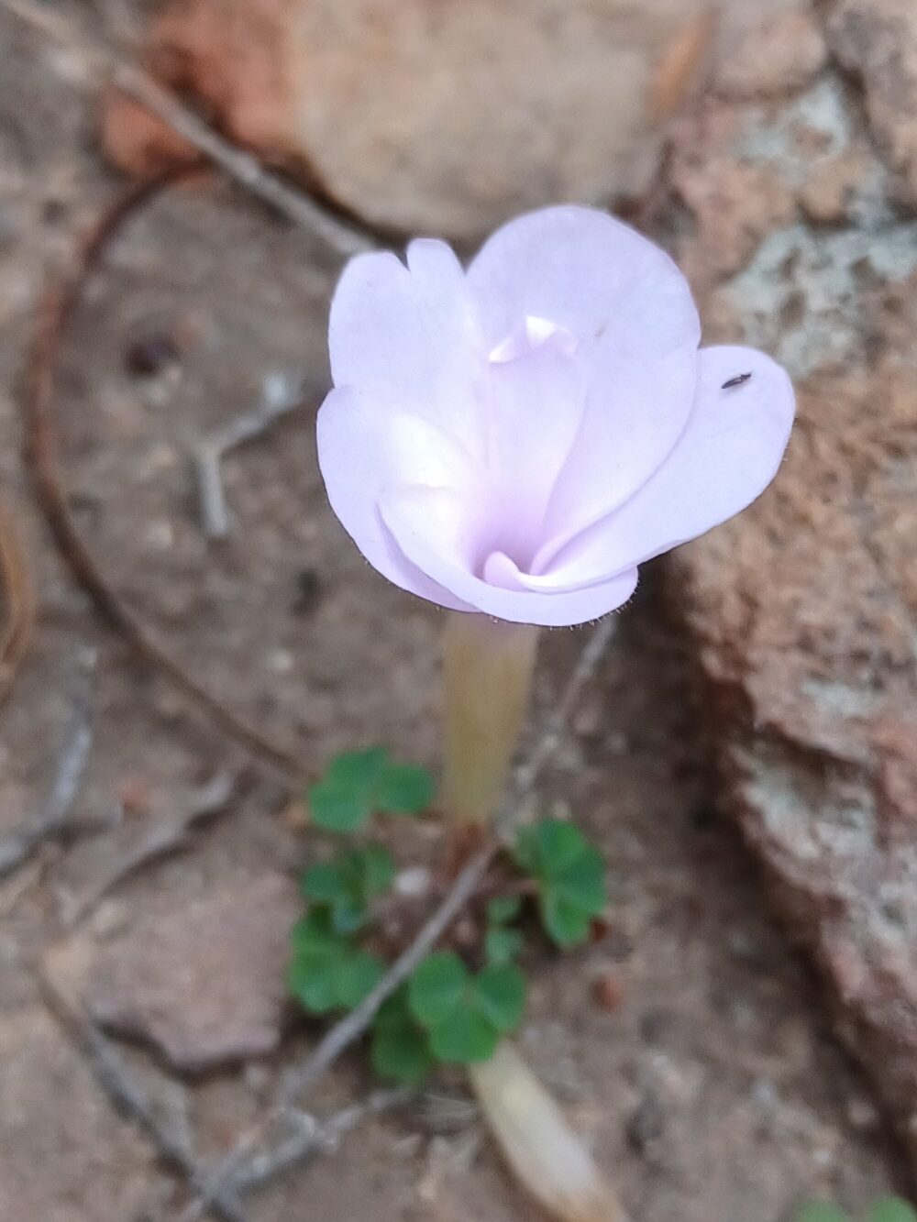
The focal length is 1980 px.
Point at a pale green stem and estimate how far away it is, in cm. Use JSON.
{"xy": [482, 709], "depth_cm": 15.5}
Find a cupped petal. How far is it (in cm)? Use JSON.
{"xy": [609, 338], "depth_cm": 13.8}
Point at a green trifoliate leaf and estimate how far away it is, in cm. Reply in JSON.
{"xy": [369, 789], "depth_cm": 17.1}
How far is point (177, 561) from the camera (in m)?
0.20
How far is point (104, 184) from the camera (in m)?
0.22
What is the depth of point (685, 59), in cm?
21.4
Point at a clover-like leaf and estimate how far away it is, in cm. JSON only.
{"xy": [564, 877], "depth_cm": 16.8}
